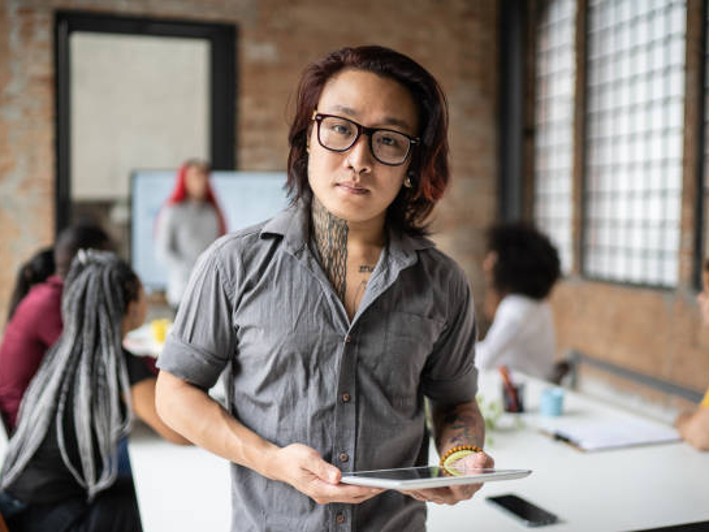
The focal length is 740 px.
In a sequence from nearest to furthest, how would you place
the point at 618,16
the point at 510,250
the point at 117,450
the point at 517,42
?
the point at 117,450, the point at 510,250, the point at 618,16, the point at 517,42

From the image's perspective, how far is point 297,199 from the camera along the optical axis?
140 centimetres

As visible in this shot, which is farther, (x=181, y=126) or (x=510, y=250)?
(x=181, y=126)

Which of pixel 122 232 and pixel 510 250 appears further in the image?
pixel 122 232

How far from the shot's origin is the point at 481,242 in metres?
7.34

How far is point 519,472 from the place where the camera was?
1.22 metres

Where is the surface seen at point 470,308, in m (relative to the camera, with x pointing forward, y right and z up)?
(1.41, 0.22, -0.08)

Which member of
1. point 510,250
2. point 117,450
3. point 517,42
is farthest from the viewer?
point 517,42

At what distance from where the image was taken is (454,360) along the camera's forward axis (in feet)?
4.59

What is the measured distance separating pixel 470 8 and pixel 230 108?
8.40 ft

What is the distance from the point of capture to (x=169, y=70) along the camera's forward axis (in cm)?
664

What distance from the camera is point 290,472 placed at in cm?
117

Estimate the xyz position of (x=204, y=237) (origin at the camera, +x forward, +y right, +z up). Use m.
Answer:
(5.95, -1.21, 0.23)

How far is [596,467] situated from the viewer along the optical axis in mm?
2245

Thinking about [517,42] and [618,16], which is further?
[517,42]

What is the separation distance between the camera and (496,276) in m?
3.75

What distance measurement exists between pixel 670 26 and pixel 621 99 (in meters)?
0.68

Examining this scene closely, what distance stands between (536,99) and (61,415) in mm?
5895

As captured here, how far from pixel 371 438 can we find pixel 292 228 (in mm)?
390

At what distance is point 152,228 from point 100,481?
4100 mm

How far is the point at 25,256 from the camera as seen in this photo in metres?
6.17

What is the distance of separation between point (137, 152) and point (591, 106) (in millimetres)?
4046

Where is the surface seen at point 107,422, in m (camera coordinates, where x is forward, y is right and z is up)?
(2.24, -0.75, -0.48)
